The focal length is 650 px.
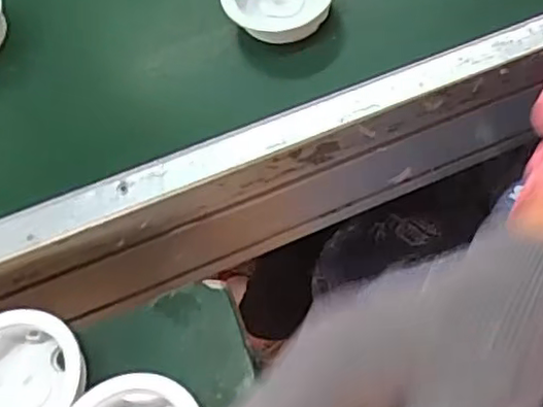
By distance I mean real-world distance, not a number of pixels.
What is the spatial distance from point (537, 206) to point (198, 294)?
0.22 metres

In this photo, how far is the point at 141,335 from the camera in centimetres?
38.2

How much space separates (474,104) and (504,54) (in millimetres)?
42

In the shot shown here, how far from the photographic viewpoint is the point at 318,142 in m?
0.38

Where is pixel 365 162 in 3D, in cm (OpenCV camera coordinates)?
(6.3, -2.8, 42.8)

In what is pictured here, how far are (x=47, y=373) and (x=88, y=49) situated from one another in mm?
440

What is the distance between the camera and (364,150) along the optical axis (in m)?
0.41

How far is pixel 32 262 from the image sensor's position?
0.40 m

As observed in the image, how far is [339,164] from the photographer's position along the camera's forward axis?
41.6cm

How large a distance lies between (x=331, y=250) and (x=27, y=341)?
282mm

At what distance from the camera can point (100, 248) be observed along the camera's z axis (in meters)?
0.41

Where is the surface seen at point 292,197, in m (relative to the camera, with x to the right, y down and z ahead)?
(0.016, -0.005, 0.436)

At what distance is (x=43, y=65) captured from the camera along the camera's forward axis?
73.5 cm

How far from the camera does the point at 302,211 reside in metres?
0.46

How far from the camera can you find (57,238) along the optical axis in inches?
15.22

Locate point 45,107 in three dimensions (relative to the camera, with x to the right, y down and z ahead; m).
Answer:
(-0.238, -0.107, 0.771)

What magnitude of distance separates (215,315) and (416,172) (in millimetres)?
180
